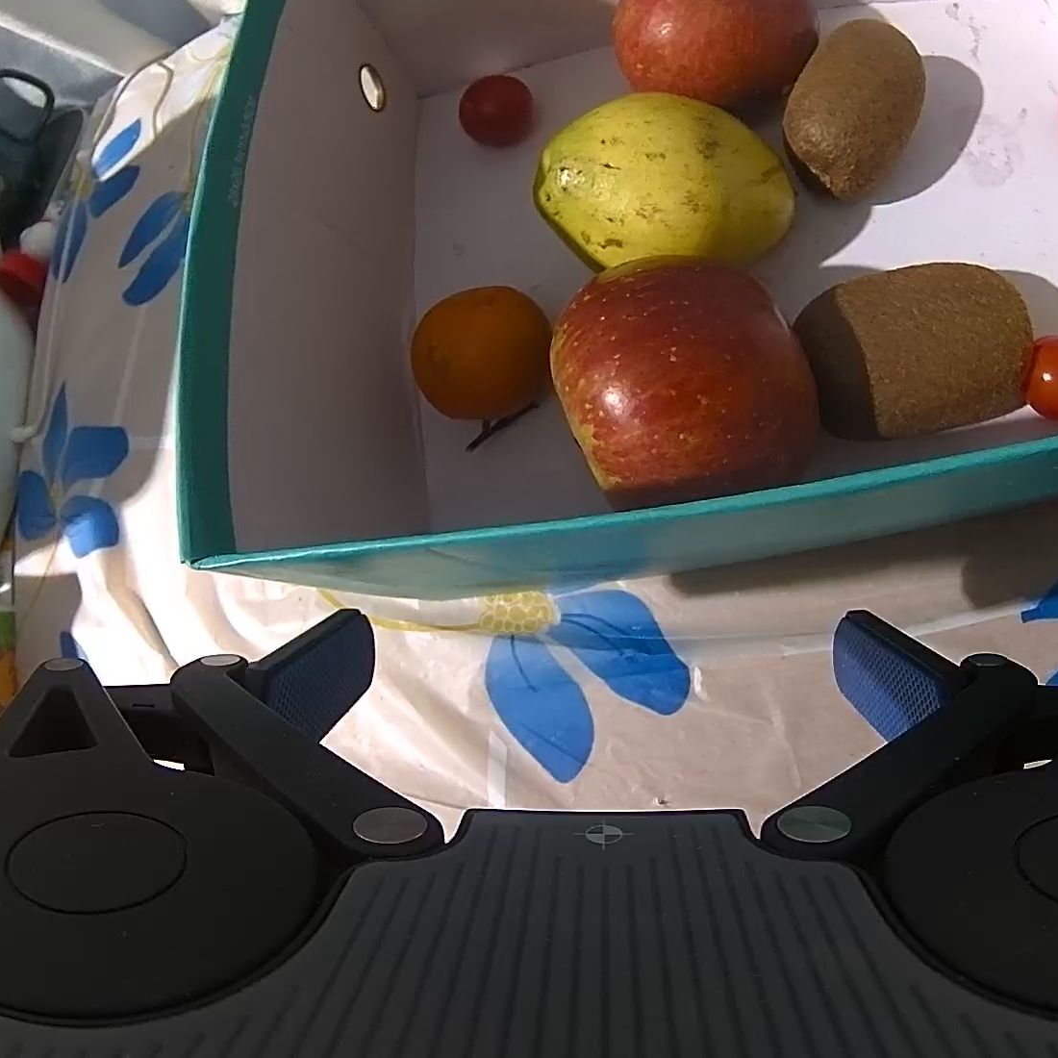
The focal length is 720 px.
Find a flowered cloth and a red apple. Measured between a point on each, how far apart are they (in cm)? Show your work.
Flowered cloth: pixel (703, 687), depth: about 19.2 cm
Red apple: pixel (682, 378), depth: about 14.1 cm
Gap in the image plane: about 8.2 cm
Depth gap = 19.2 - 14.1 = 5.1 cm
Distance = sqrt(gap in the image plane^2 + depth gap^2) = sqrt(8.2^2 + 5.1^2) = 9.7 cm
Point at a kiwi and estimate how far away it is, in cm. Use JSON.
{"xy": [852, 109], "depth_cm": 18.2}
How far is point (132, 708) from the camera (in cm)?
7.9
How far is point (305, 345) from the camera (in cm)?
16.7
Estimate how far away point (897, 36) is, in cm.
18.8
